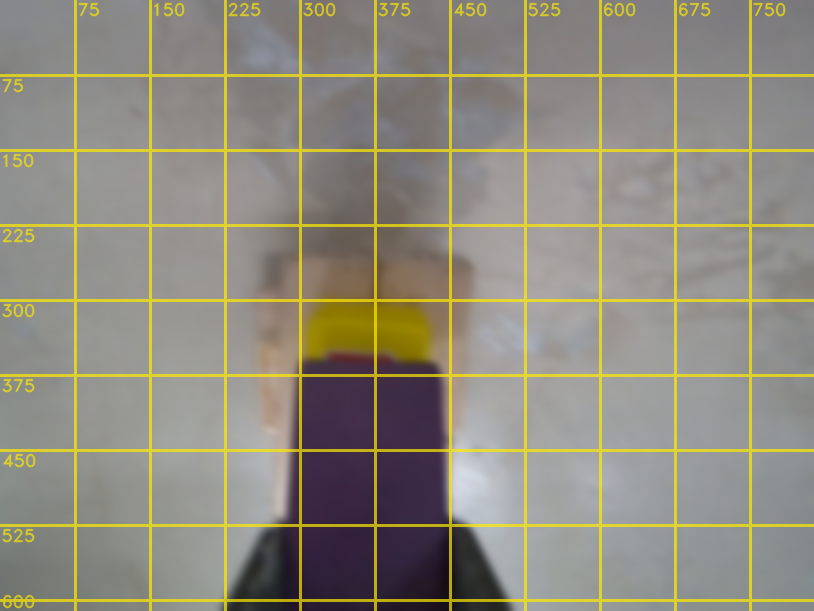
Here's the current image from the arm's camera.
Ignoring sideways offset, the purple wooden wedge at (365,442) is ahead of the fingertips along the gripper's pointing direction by one centimetre.
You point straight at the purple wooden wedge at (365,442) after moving zero centimetres to the right and two centimetres up.
